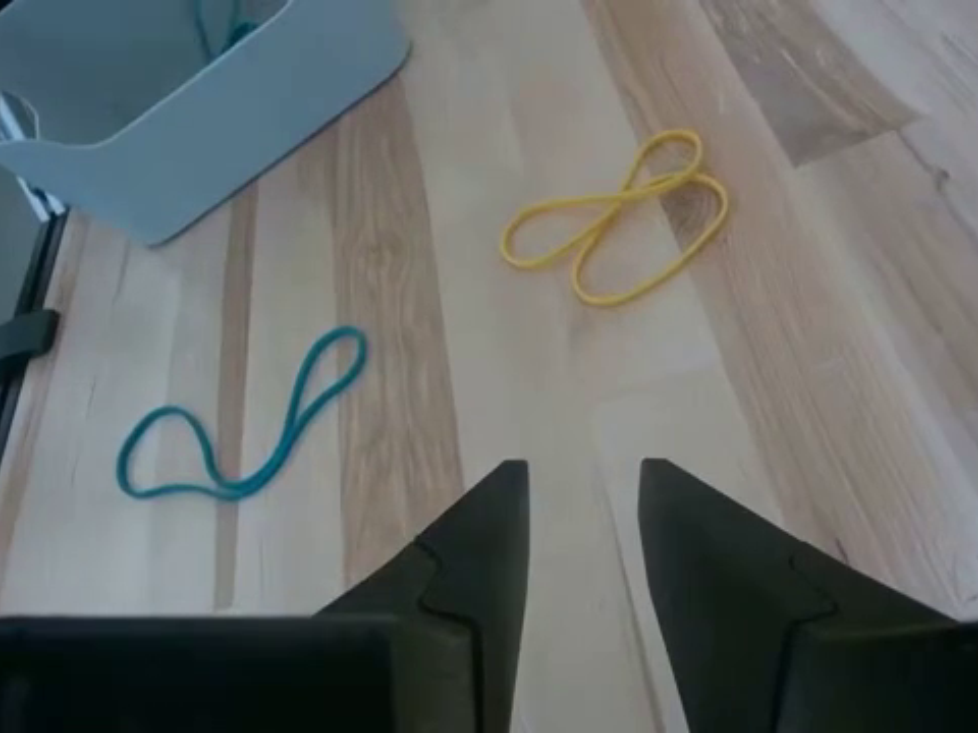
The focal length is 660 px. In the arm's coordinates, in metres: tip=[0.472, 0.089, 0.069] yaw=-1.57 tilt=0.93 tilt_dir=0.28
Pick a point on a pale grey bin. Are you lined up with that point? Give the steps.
Pale grey bin: at (164, 123)
Where the gripper would land if lowered vertically: (672, 582)
Gap right in the image ≈ -0.190 m
Gap up in the image ≈ 0.200 m
Image right, in the arm's axes = (cos(yaw), sin(yaw)) = (cos(-1.57), sin(-1.57)) = (0.001, -1.000)
Image up, in the arm's axes = (-sin(yaw), cos(yaw)) = (1.000, 0.001)
Move = gap right × image right + gap up × image up = -0.190 × (0.001, -1.000) + 0.200 × (1.000, 0.001) = (0.200, 0.190) m
New position = tip + move = (0.472, 0.089) + (0.200, 0.190) = (0.672, 0.279) m
Length of the move = √(0.200² + 0.190²) = 0.276 m
Lined up (within 0.02 m)? 0.276 ≥ 0.02, so no
